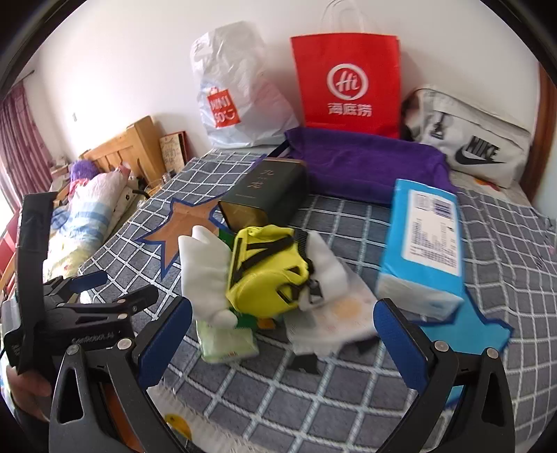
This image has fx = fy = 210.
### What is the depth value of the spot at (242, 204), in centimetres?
25.4

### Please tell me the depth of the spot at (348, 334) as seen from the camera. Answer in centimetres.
16.5

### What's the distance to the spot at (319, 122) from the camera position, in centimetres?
45.9

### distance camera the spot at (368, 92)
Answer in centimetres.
35.1

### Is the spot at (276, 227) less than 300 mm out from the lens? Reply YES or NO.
YES

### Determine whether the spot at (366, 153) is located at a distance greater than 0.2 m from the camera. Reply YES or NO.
YES

